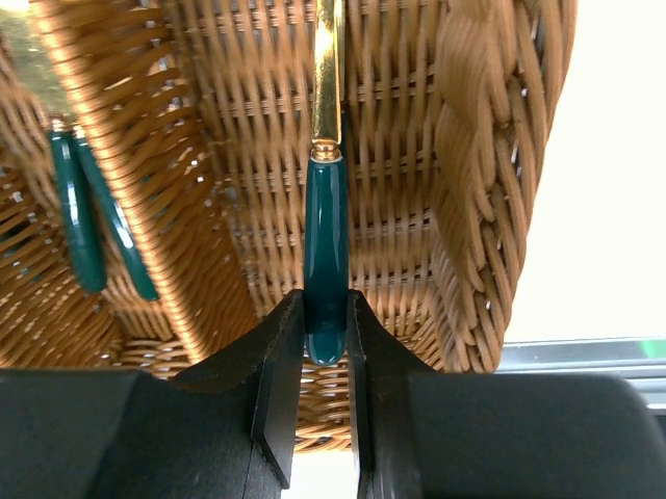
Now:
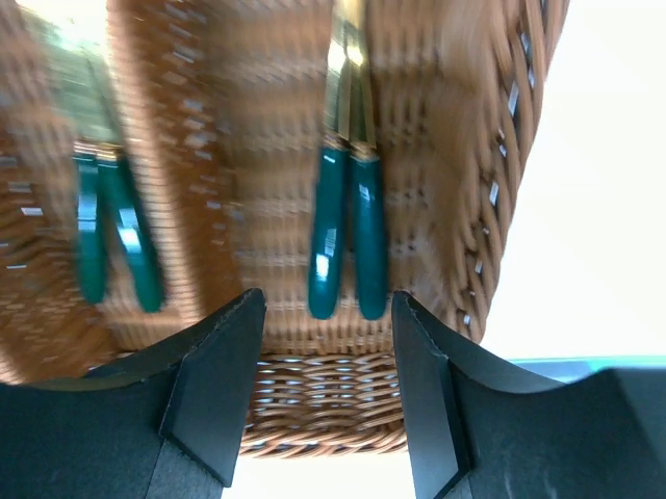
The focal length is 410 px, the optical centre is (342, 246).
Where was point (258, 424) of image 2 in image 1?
hidden
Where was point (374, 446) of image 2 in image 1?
hidden
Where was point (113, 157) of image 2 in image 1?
hidden
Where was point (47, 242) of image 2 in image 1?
[37, 229]
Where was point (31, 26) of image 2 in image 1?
out of view
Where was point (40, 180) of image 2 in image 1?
[25, 163]
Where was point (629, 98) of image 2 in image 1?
out of view
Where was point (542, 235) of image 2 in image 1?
[579, 203]
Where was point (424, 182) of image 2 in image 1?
[435, 145]
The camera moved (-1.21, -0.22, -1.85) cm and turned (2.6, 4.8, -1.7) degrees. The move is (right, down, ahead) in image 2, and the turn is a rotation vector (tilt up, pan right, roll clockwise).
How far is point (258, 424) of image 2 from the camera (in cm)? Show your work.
In image 1: hidden, so can't triangulate
Depth by eye ≈ 20.1 cm
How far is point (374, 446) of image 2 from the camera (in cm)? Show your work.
In image 1: hidden, so can't triangulate
Depth by eye ≈ 19.5 cm
